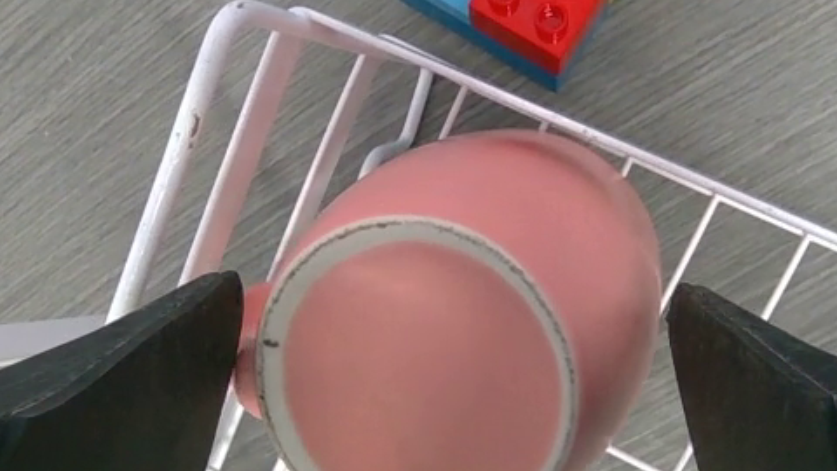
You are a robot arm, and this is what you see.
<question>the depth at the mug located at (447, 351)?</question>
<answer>11.9 cm</answer>
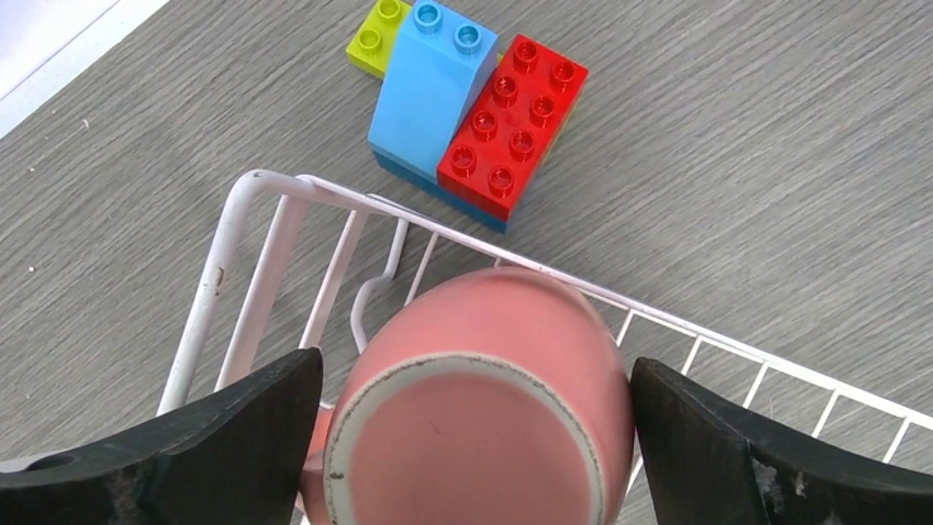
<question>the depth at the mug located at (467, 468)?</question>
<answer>10.2 cm</answer>
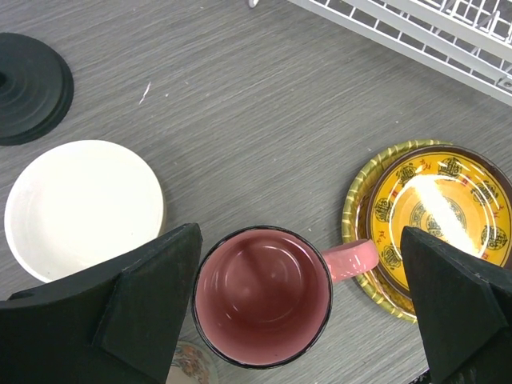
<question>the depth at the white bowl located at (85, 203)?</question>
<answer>29.5 cm</answer>
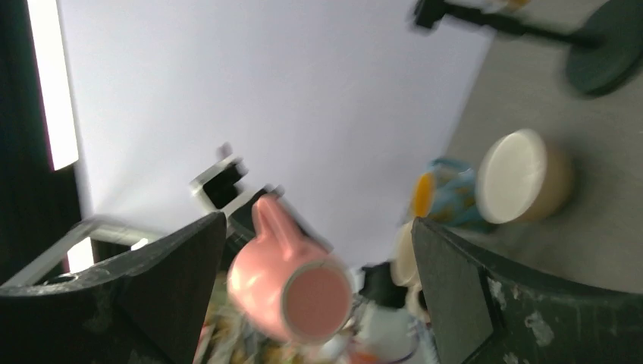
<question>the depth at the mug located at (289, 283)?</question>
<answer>20.9 cm</answer>
